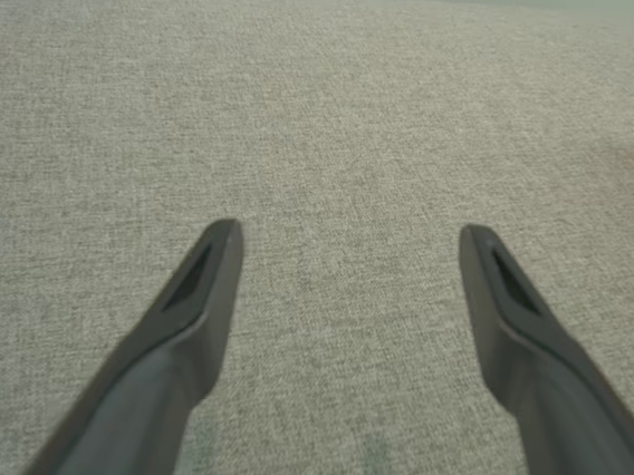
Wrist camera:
Question: What's the distance to the surface at 518,367 from the camera position (metres)?
Answer: Roughly 0.082 meters

Question: I'm trying to tell which is farther from the camera, the surface at 362,68 or the surface at 108,182.
Answer: The surface at 362,68

Question: Estimate the distance from the camera to the surface at 385,341. I need it in metres.
Answer: Roughly 0.153 meters

Question: Estimate the distance that separates the surface at 455,358 and the surface at 518,367. I need it in metres.
Answer: Roughly 0.074 meters

